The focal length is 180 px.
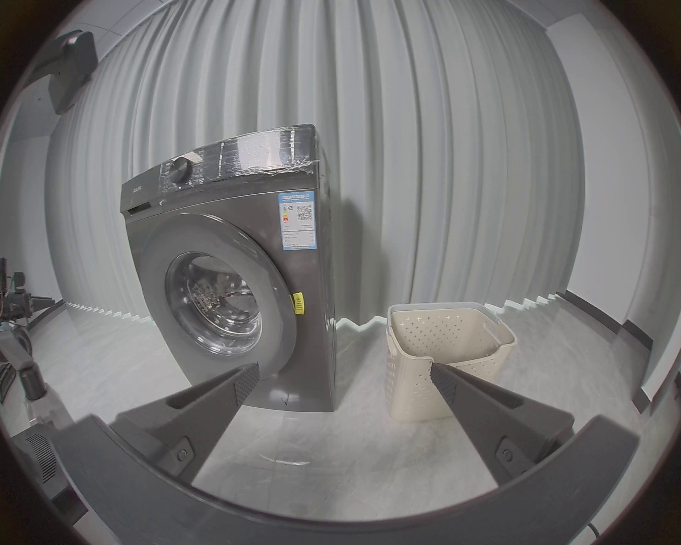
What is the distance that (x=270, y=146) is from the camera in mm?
284

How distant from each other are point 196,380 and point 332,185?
102.7 centimetres

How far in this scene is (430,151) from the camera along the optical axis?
0.748m

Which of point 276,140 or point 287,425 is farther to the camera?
point 287,425

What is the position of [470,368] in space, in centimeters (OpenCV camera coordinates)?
(35.7, 26.2, 40.5)

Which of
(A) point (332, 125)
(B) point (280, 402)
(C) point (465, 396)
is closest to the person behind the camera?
(C) point (465, 396)

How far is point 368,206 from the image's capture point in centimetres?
85.2

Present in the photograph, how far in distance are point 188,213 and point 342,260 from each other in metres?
0.722

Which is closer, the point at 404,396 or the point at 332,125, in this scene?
the point at 404,396

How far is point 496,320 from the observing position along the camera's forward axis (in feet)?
1.612

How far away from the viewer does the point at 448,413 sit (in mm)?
490

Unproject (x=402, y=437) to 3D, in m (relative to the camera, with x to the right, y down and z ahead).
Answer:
(0.207, 0.545, 0.464)

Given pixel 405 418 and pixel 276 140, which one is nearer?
pixel 276 140

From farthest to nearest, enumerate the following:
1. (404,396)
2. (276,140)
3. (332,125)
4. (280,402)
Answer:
(332,125) > (280,402) > (404,396) > (276,140)

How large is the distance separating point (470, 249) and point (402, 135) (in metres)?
0.720

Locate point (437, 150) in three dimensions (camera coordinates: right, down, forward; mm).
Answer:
(480, -602, 739)

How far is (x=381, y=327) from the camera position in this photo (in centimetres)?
105.3

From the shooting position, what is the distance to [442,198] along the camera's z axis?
0.832 meters

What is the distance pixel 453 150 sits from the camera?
73.8cm

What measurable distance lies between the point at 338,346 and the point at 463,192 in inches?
41.05

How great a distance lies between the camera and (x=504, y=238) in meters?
0.879

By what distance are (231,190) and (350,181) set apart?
2.063ft

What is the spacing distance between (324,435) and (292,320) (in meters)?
0.444
